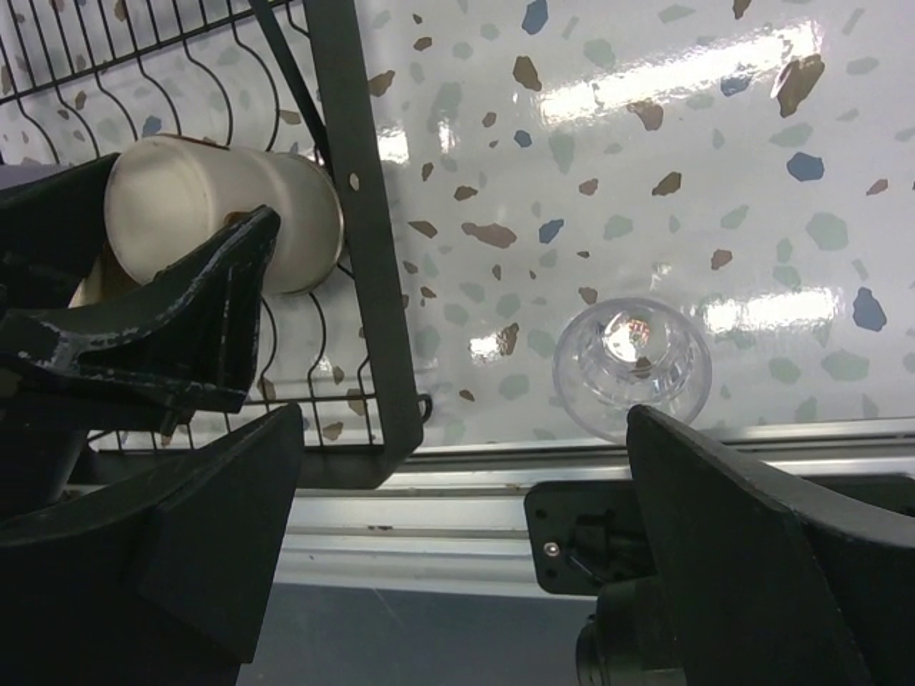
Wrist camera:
[INFO] the rack at (100, 75) depth along approach from the fingertips: 11.4 inches
[INFO] the rack at (100, 75) L/R of the gripper: left
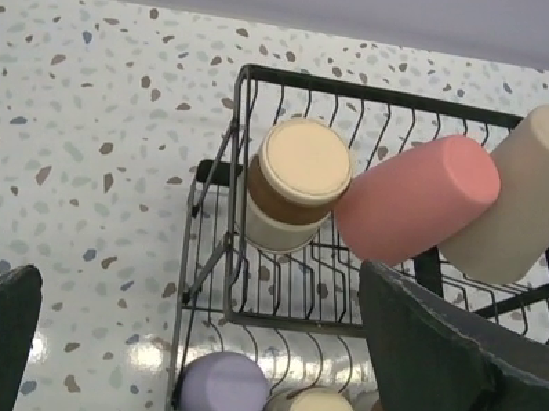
[INFO] the lavender cup at (224, 386) depth along approach from the fingertips: 3.3 inches
[INFO] the pink cup at (402, 207) L/R of the gripper: right
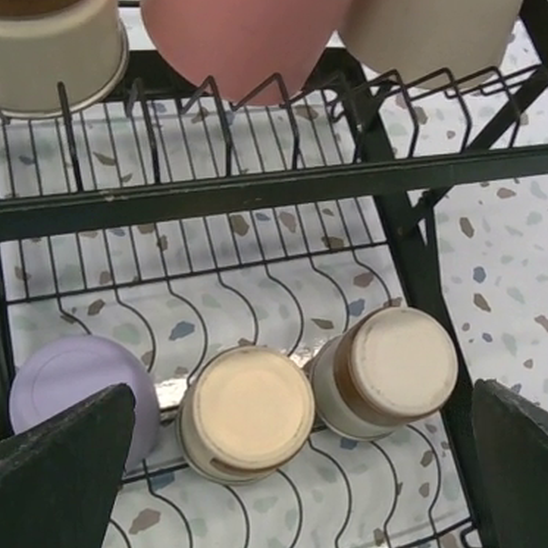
[INFO] the tan cup at (435, 8) depth along approach from the fingertips: 6.5 inches
[INFO] the pink cup at (240, 15) L/R of the gripper: left
